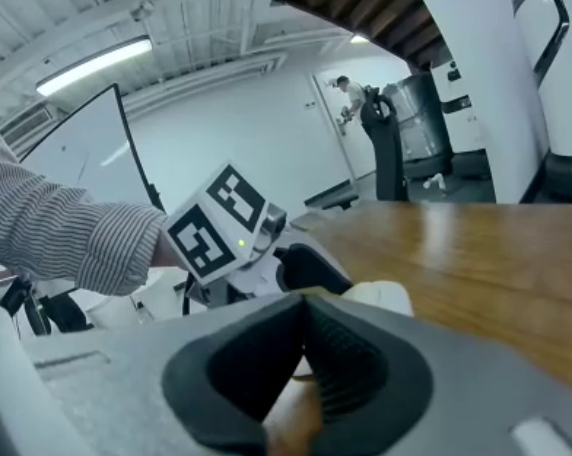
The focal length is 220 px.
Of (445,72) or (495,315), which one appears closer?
(495,315)

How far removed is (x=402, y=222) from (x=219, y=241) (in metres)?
0.461

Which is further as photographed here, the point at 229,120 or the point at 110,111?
the point at 229,120

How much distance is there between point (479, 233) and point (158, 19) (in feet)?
9.413

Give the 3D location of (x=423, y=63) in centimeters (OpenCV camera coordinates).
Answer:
(183.6, -213.8, 206.8)

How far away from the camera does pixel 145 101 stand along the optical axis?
7.961 feet

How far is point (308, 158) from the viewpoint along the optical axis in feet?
10.720

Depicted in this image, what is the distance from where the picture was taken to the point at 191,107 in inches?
108.79

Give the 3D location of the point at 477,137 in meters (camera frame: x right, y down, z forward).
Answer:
(1.422, -0.613, 1.187)

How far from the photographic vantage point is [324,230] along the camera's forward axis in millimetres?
689

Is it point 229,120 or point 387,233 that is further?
point 229,120

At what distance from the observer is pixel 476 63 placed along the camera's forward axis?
1.861ft

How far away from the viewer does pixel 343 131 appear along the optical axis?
3242 mm

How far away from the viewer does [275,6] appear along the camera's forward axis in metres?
1.587

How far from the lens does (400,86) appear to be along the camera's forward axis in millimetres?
1688

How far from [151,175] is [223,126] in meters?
1.260

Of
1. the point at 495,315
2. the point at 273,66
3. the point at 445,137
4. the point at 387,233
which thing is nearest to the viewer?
the point at 495,315

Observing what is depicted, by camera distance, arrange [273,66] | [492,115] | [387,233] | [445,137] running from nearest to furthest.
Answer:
[387,233] → [492,115] → [445,137] → [273,66]

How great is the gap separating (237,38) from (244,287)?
3307 mm

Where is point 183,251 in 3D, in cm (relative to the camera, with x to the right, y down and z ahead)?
(-8.8, 2.2, 18.6)

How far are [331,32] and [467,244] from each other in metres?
3.585

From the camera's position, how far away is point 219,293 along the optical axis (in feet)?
0.634

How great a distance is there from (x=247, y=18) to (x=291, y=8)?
0.517 m
